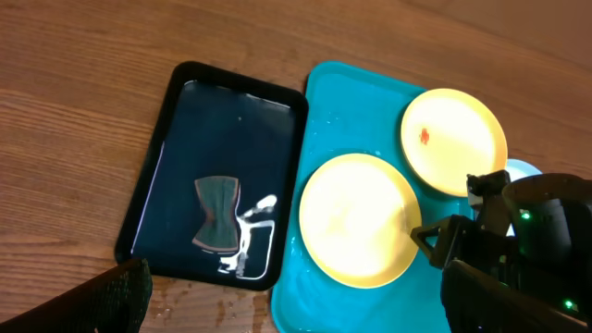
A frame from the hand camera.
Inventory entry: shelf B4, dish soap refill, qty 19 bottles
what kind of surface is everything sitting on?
It's a brown wood-grain surface, likely a tabletop.
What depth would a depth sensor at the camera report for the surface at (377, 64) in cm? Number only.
52.8
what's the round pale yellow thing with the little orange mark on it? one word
Plate
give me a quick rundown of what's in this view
A black-rimmed tray on the left holds a dark grey-green item pinched in at the middle and a tangled white item. To its right, pale yellow plates sit on a bright blue tray or mat, one of them with a small orange mark. Black gripper parts show at the lower edges, and it's all on a brown wood-grain surface.
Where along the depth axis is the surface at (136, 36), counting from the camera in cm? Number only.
42.8
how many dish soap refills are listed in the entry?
19 bottles
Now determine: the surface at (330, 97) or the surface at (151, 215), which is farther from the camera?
surface at (330, 97)
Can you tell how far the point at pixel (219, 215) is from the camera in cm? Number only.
37.9
